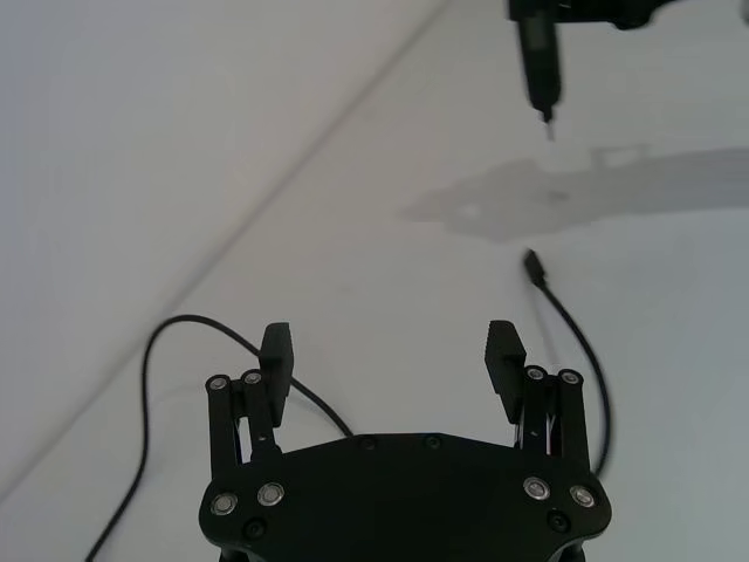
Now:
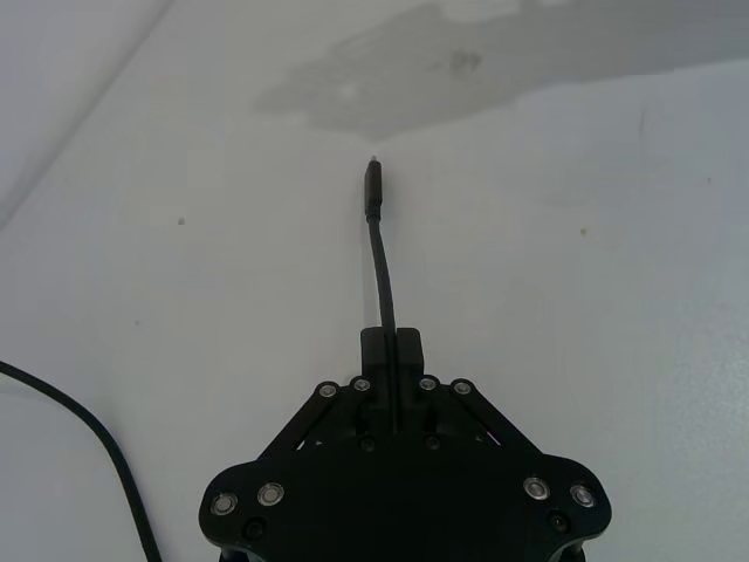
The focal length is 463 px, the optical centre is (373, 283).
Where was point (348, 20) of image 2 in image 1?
[467, 164]
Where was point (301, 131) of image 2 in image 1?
[443, 234]
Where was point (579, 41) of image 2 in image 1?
[634, 190]
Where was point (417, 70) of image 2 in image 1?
[522, 201]
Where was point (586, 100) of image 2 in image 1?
[642, 227]
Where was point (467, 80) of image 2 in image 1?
[558, 209]
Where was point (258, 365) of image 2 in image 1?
[433, 377]
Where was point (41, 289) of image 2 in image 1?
[257, 325]
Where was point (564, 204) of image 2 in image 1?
[633, 290]
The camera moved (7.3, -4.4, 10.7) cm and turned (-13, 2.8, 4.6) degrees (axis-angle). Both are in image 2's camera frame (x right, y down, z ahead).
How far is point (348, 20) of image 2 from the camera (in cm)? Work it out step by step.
In image 1: (467, 164)
Lens distortion: small
With the camera's turn undone = (467, 164) rotated by (13, -2.8, -4.6) degrees = (436, 37)
Shift in x = 436 - 348 = 88 px
Pixels from centre = 436 - 373 = 63 px
Depth = (focal length * move right - pixels from centre * move ahead) / shift = (463 * 7.3 - 63 * 10.7) / 88 = (3379.9 - 674.1) / 88 = 2705.8 / 88 = 30.7 cm
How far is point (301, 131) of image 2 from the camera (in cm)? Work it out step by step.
In image 1: (443, 234)
Lens distortion: small
With the camera's turn undone = (443, 234) rotated by (13, -2.8, -4.6) degrees = (414, 119)
Shift in x = 414 - 301 = 113 px
Pixels from centre = 414 - 373 = 41 px
Depth = (focal length * move right - pixels from centre * move ahead) / shift = (463 * 7.3 - 41 * 10.7) / 113 = (3379.9 - 438.7) / 113 = 2941.2 / 113 = 26.0 cm
